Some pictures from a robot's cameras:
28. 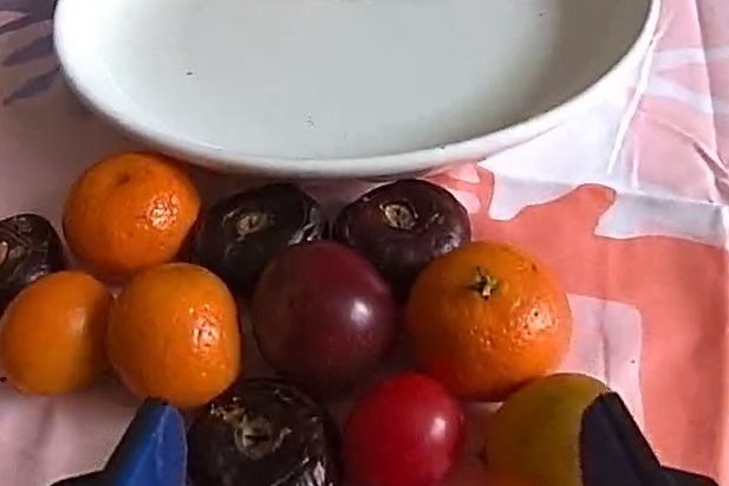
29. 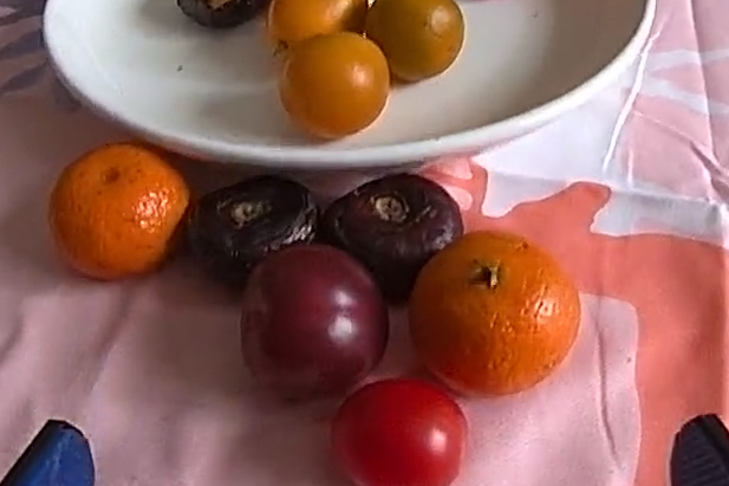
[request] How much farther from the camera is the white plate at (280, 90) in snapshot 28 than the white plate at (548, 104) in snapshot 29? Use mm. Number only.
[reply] 61
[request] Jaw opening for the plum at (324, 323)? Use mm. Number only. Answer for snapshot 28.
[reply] 40
